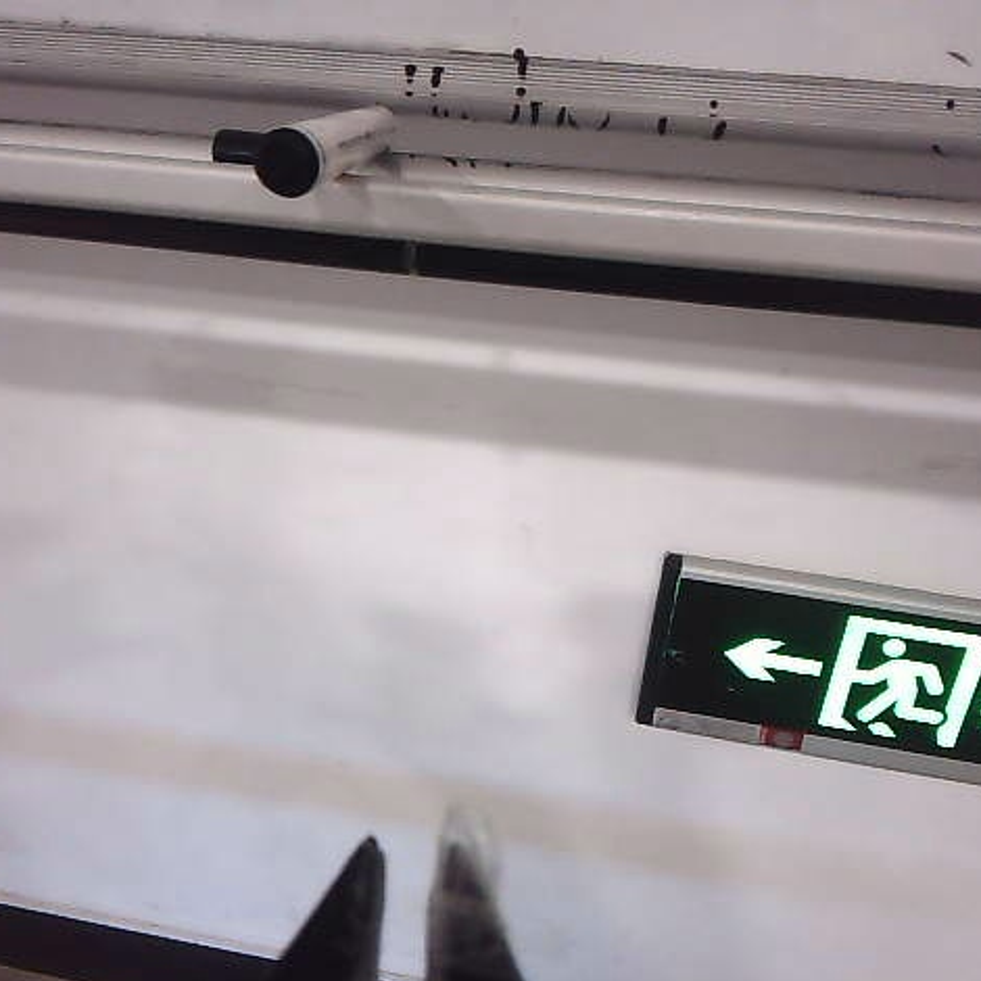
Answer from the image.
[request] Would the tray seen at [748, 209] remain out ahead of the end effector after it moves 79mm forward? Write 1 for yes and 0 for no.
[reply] 1
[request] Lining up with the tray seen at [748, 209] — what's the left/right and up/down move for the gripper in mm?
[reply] For the TCP to aim directly at the tray seen at [748, 209], the required in-plane correction is 84mm right and 49mm up.
